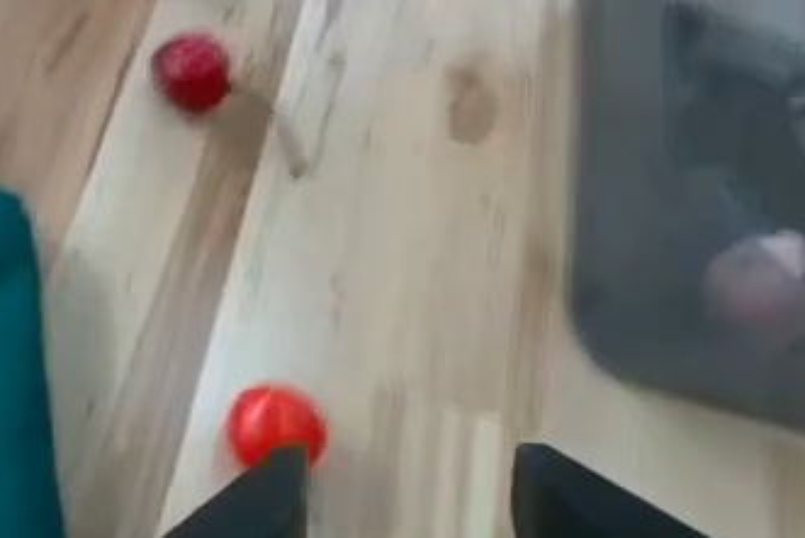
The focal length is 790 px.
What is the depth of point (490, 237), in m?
0.255
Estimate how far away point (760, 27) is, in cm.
33.5
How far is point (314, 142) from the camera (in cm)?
24.8
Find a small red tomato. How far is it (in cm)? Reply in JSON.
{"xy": [278, 424], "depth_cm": 19.2}
